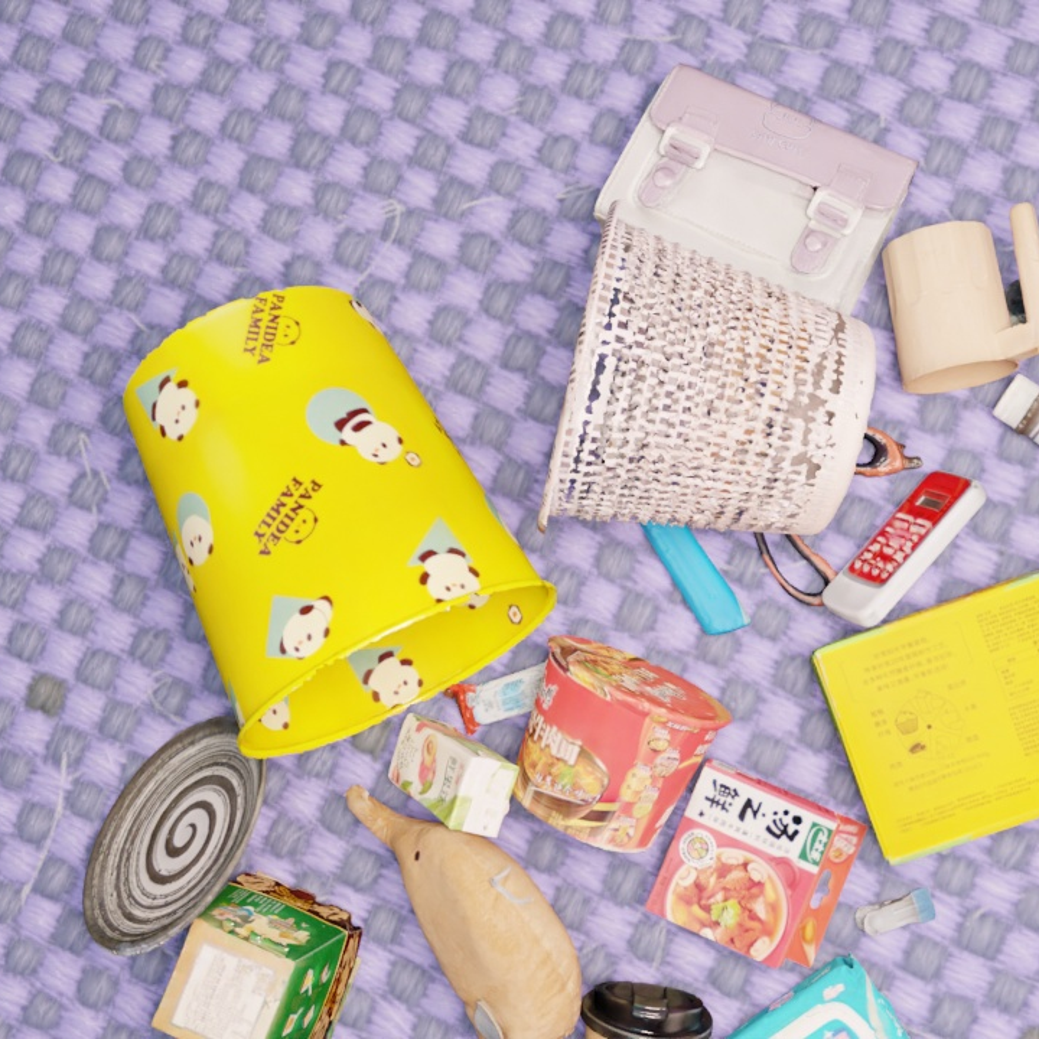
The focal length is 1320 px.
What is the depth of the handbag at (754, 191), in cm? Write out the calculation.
Opposite edges: (627, 141), (881, 246)
Actual size ≈ 20.1 cm
Apparent size = sqrt((881 - 627)^2 + (246 - 141)^2) = 275 px
Distance = focal length * actual size / apparent size = 1320 * 20.1 / 275 = 96.5 cm
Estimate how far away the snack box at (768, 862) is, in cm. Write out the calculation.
Opposite edges: (672, 836), (837, 905)
Actual size ≈ 12.7 cm
Apparent size = sqrt((837 - 672)^2 + (905 - 836)^2) = 179 px
Distance = focal length * actual size / apparent size = 1320 * 12.7 / 179 = 93.7 cm
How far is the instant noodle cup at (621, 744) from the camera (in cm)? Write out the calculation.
Opposite edges: (549, 648), (729, 722)
Actual size ≈ 13.6 cm
Apparent size = sqrt((729 - 549)^2 + (722 - 648)^2) = 195 px
Distance = focal length * actual size / apparent size = 1320 * 13.6 / 195 = 92.1 cm
